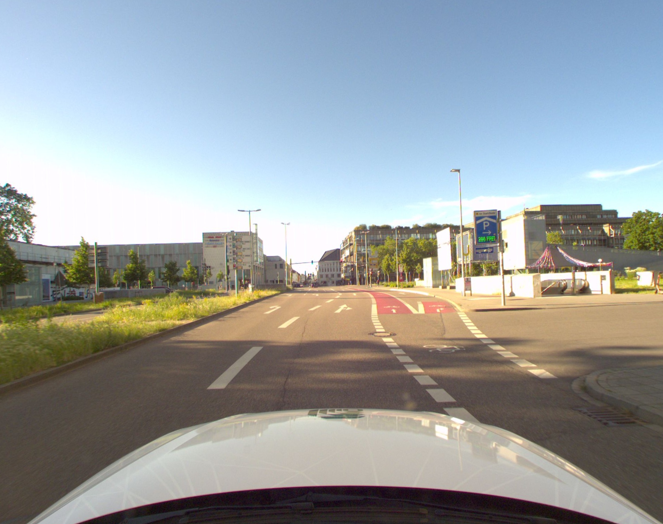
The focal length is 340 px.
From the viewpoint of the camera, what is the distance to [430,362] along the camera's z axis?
241 inches

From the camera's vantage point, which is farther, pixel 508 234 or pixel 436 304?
pixel 508 234

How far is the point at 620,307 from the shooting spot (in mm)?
12984

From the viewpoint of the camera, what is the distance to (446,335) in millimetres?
9062

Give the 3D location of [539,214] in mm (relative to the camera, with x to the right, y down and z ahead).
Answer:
(41974, -9295, 68853)

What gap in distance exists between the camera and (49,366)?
18.5ft

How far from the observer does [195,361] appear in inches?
252

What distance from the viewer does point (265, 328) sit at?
10.5 meters

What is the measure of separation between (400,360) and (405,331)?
3.61 metres

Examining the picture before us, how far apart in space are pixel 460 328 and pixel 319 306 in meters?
9.31

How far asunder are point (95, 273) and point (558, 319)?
31899mm

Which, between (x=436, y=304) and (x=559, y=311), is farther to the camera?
(x=436, y=304)

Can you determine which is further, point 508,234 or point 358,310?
point 508,234

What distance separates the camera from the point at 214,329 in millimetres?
10616

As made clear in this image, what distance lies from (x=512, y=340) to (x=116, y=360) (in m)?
8.57

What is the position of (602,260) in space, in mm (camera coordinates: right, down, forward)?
(55200, -119, 68892)

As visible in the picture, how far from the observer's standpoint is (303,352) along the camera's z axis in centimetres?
700

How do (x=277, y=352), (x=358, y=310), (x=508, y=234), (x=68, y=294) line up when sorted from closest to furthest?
(x=277, y=352) < (x=358, y=310) < (x=68, y=294) < (x=508, y=234)

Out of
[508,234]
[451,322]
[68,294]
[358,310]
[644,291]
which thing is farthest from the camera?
[508,234]

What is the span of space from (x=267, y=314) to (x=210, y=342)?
6498 millimetres

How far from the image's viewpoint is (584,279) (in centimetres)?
2257

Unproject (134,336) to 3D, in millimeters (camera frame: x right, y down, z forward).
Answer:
(-4809, 1795, 8126)

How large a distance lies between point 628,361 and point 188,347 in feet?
28.1
